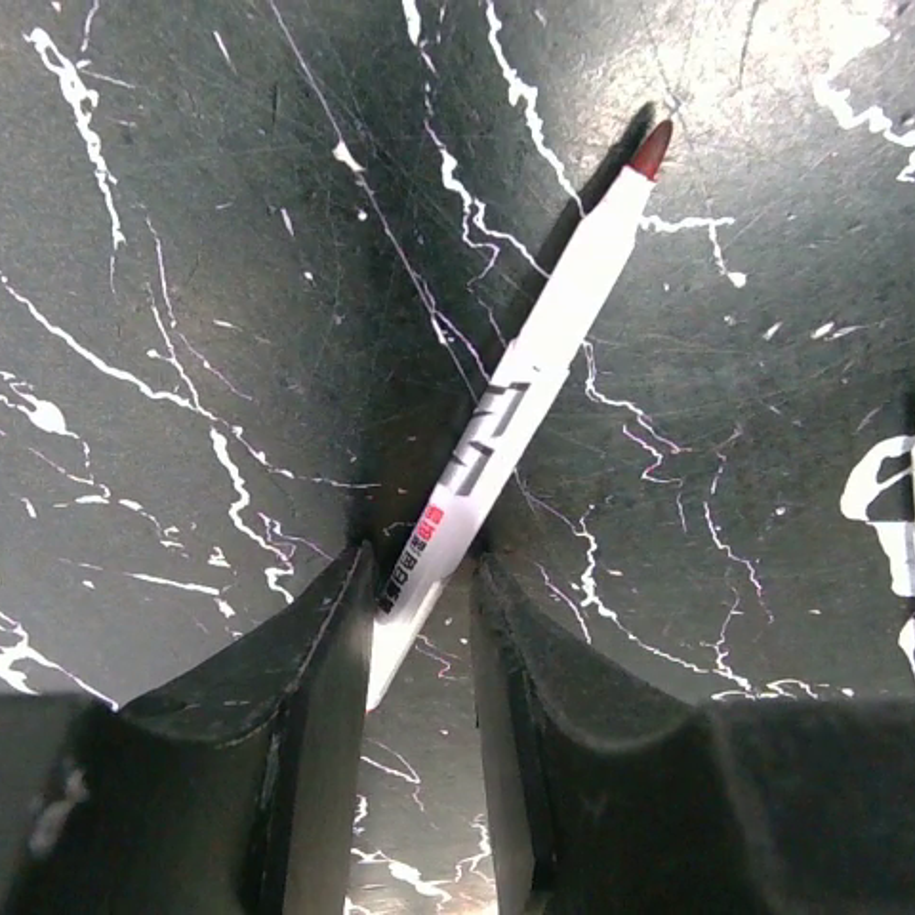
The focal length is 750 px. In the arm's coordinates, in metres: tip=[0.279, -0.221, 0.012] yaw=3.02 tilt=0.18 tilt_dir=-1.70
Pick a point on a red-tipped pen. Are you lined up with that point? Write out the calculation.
Red-tipped pen: pixel (650, 153)
Where the gripper would land: (417, 557)
Offset right in the image ≈ 0.031 m
Offset up in the image ≈ 0.079 m
Image right, in the arm's axes = (cos(yaw), sin(yaw)) = (cos(3.02), sin(3.02)) = (-0.993, 0.121)
Image up, in the arm's axes = (-sin(yaw), cos(yaw)) = (-0.121, -0.993)
Move = offset right · image right + offset up · image up = 0.031 · (-0.993, 0.121) + 0.079 · (-0.121, -0.993) = (-0.040, -0.075) m
Goal = tip + move = (0.279, -0.221) + (-0.040, -0.075) = (0.239, -0.296) m
Length of the move = √((-0.040)² + (-0.075)²) = 0.085 m
Lined up (within 0.02 m)? 0.085 ≥ 0.02, so no
